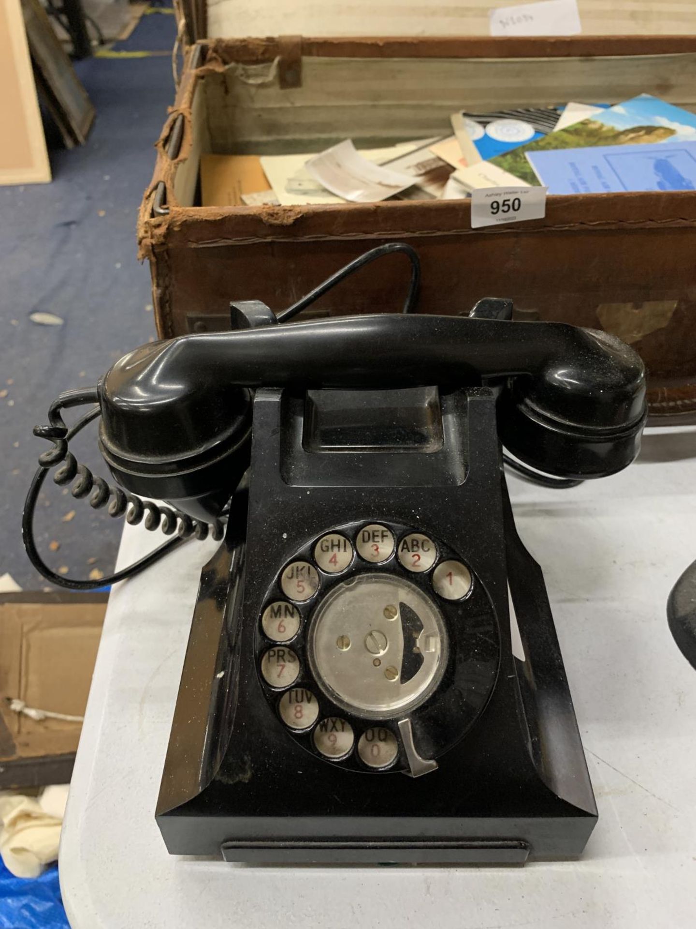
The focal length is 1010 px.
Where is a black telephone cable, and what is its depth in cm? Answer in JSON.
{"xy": [99, 497], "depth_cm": 44.2}
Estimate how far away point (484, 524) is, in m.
0.374
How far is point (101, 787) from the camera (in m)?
0.404
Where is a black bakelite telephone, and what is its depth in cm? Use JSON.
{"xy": [362, 573], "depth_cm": 36.7}
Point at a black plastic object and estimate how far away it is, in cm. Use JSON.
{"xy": [382, 351], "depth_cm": 37.9}
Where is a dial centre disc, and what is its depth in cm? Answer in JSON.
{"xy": [377, 646], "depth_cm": 36.3}
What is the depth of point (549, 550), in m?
0.494
